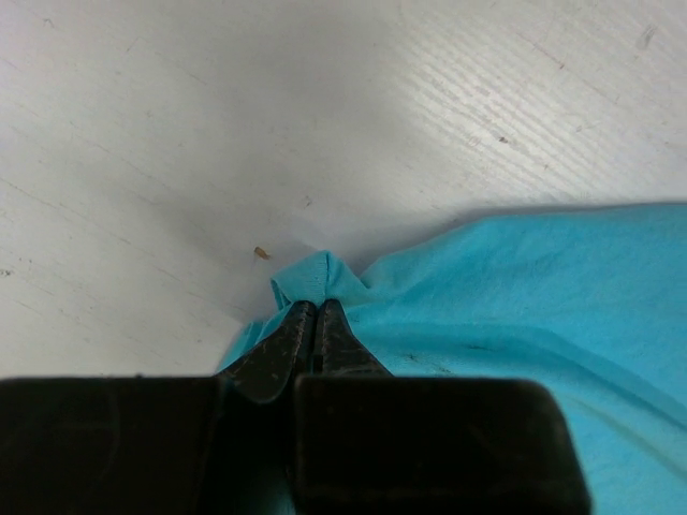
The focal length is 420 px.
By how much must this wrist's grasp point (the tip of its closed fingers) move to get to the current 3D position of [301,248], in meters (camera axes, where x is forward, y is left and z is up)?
(0.022, 0.009, 0.022)

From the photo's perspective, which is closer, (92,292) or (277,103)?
(277,103)

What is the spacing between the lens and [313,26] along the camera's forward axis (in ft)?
0.46

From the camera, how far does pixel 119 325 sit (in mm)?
194

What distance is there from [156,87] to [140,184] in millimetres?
38

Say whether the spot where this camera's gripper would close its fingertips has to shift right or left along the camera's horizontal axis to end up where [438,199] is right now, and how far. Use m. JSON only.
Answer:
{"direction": "right", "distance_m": 0.044}

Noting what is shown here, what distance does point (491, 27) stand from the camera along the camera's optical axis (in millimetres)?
137

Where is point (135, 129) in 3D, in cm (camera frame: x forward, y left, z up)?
(15.9, 7.6, 5.0)

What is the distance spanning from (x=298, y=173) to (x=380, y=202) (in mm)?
33

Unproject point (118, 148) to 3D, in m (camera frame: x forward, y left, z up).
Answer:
(0.163, 0.084, 0.044)

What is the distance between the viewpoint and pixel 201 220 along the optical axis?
0.560 ft

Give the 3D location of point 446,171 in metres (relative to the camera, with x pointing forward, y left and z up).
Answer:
(0.156, -0.041, 0.033)

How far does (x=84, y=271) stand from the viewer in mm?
184

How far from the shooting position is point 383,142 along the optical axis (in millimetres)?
153

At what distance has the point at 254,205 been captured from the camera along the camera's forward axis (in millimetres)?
167

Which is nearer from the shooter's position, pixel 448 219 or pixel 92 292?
pixel 448 219

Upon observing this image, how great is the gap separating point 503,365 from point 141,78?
0.18 m

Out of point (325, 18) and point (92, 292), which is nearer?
point (325, 18)

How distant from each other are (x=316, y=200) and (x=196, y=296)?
0.07m

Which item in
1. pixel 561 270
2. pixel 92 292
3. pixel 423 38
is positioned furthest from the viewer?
pixel 92 292

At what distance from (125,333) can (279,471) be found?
159mm

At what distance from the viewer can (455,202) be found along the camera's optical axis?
0.16 meters

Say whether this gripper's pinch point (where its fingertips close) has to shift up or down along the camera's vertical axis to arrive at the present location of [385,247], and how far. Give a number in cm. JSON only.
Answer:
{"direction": "up", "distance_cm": 2.2}

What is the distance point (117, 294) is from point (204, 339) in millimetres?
43

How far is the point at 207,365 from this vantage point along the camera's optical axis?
0.650ft

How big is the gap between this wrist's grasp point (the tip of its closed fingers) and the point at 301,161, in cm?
5.6

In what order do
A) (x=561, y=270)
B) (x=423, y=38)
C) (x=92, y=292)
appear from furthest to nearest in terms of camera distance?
1. (x=92, y=292)
2. (x=561, y=270)
3. (x=423, y=38)
